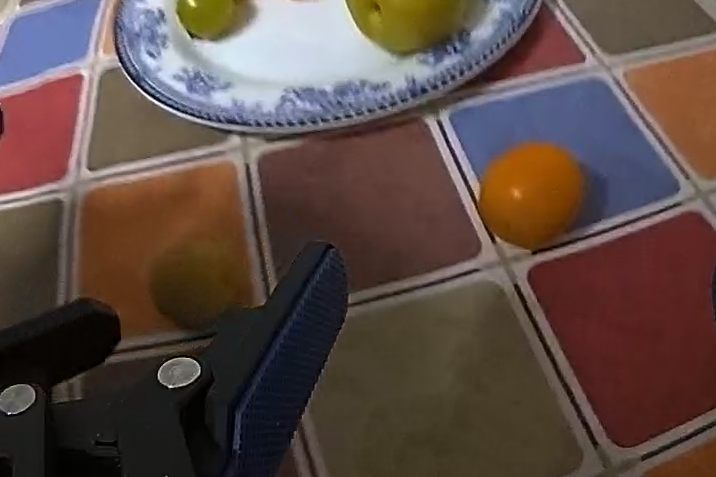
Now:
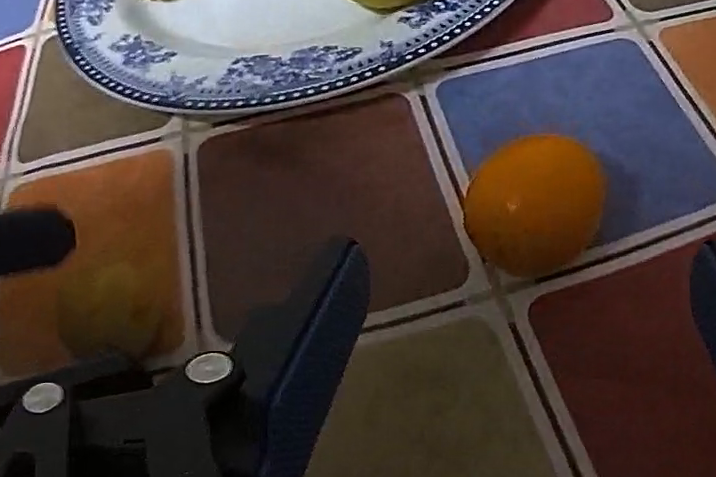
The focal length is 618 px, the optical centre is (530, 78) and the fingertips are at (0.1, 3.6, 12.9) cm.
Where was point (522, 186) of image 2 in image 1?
[523, 179]
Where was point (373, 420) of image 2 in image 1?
[410, 358]
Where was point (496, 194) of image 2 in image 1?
[503, 186]
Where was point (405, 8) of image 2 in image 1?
[422, 52]
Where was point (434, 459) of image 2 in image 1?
[458, 386]
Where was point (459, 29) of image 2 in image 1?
[467, 69]
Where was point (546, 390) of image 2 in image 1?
[543, 333]
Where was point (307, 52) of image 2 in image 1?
[346, 85]
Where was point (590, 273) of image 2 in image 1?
[574, 247]
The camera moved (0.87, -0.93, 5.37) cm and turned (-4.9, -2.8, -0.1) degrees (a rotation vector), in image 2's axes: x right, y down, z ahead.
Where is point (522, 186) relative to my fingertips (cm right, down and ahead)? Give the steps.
Match in image 1: (523, 179)
Lens distortion: small
Without the rotation = (523, 179) rotated by (4.9, 2.8, 0.1) degrees = (553, 125)
Disparity in y = 125 - 186 = -61 px
Pixels from centre = 125 - 78 = 47 px
Depth = (focal length · move down - pixels from centre · move ahead) / disparity = (618 · (-0.93) - 47 · 5.37) / (-61) = (-574.74 - 252.39) / (-61) = -827.13 / (-61) = 13.6 cm
Right of the camera = (x - centre x) · depth / focal length = (522 - 530) · 13.6 / 618 = -0.2 cm
Down from the camera = (y - centre y) · depth / focal length = (186 - 78) · 13.6 / 618 = 2.4 cm
From the fingertips = (right, down, depth) - fingertips = (-0.2, 2.4, 13.6) - (0.1, 3.6, 12.9) = (-0.3, -1.2, 0.7) cm
Between the fingers? maybe
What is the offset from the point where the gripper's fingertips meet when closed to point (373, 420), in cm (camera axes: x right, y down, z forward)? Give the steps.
Match in image 1: (410, 358)
Lens distortion: too large to triangulate
Depth ≈ 12.0 cm
Right of the camera ≈ -3.5 cm
Down from the camera ≈ 7.7 cm
From the fingertips = (right, down, depth) - fingertips = (-3.5, 7.7, 12.0) - (0.1, 3.6, 12.9) = (-3.6, 4.1, -0.9) cm
Between the fingers? no
